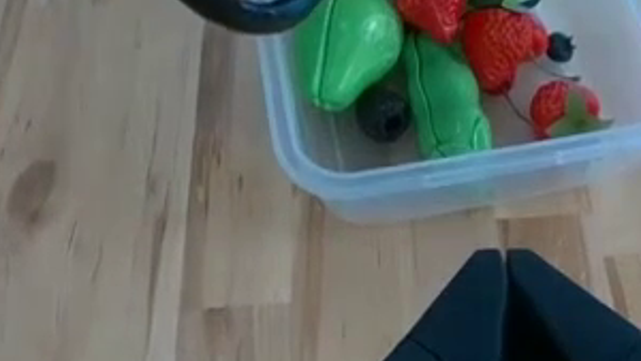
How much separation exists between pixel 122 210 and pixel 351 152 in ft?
0.331

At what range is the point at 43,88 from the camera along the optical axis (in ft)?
1.145

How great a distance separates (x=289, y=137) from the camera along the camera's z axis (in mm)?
245

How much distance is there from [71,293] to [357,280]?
11.4cm

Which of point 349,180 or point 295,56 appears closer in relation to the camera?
point 349,180

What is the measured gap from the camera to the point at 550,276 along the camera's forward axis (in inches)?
3.55

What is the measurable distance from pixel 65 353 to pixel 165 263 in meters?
0.049

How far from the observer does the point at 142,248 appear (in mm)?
306

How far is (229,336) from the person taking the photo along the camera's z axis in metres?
0.285

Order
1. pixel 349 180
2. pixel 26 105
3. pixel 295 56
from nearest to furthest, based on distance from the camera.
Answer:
pixel 349 180 → pixel 295 56 → pixel 26 105

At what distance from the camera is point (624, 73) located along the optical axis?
0.299 meters

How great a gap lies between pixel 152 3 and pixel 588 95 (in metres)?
0.224

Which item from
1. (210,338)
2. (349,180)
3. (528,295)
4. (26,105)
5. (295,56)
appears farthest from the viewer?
(26,105)

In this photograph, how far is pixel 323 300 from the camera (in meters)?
0.288

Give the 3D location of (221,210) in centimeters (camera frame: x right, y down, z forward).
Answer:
(-4.1, 1.3, 31.2)

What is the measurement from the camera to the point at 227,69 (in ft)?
1.145

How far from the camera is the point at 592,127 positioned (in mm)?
293

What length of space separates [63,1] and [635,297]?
313 mm

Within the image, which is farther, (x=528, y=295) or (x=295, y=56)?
(x=295, y=56)

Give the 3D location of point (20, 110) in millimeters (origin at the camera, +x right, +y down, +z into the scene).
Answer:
(-134, -33, 344)

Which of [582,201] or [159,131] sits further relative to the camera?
[159,131]

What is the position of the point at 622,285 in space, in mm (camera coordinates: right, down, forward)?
(129, 45, 281)

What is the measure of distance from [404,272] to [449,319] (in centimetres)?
21.6
